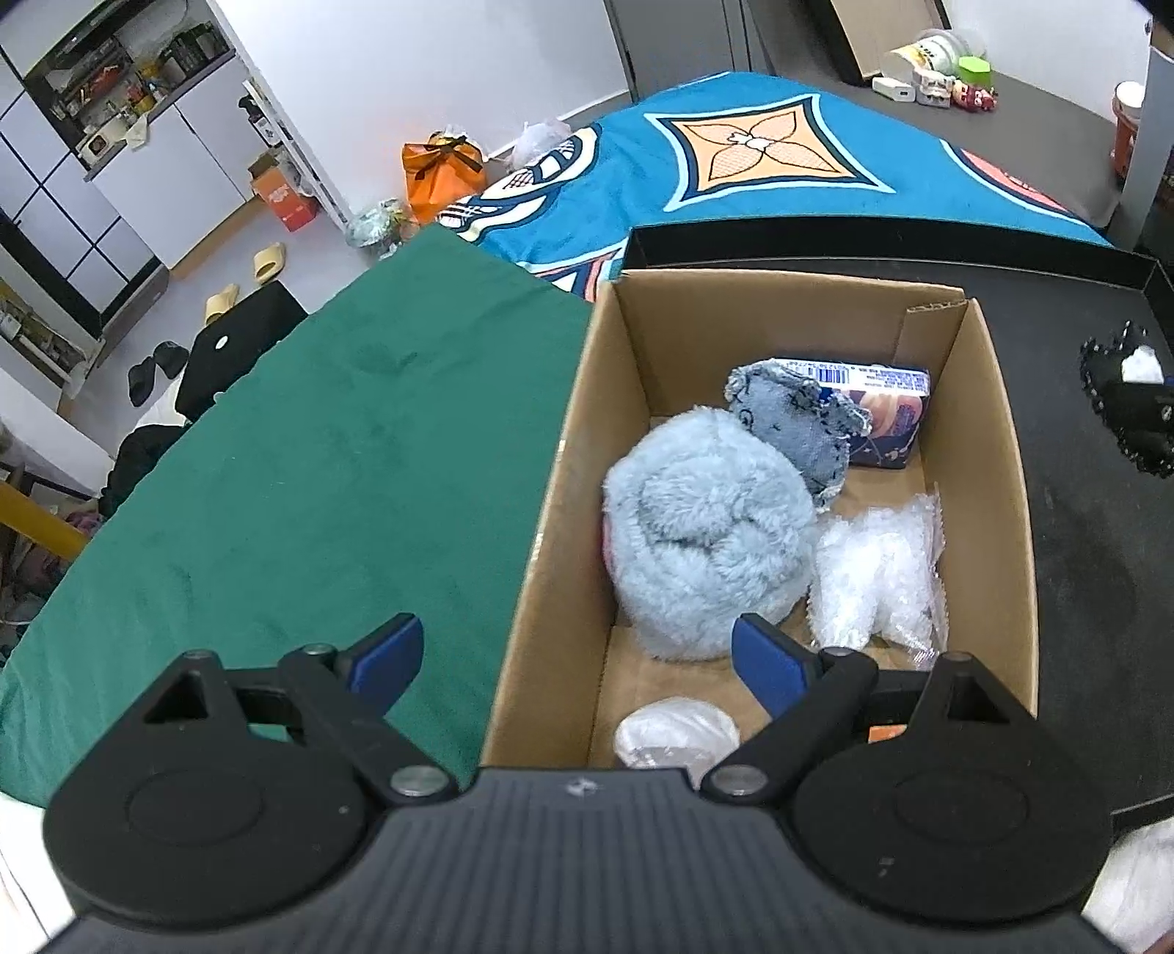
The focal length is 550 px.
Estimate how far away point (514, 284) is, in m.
0.369
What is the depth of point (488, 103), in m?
1.092
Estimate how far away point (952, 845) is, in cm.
4.0
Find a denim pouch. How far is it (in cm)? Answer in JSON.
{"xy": [800, 426], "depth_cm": 18.6}
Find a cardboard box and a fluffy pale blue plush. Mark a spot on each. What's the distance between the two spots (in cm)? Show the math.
Cardboard box: at (580, 412), depth ~ 17.5 cm
Fluffy pale blue plush: at (705, 536), depth ~ 17.4 cm
Gap across the image ~ 5.7 cm
Depth gap = 17.5 - 17.4 = 0.1 cm
Distance = sqrt(gap across the image**2 + depth gap**2) = sqrt(5.7**2 + 0.1**2) = 5.7 cm
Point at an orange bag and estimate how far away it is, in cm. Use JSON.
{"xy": [441, 173], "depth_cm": 101.7}
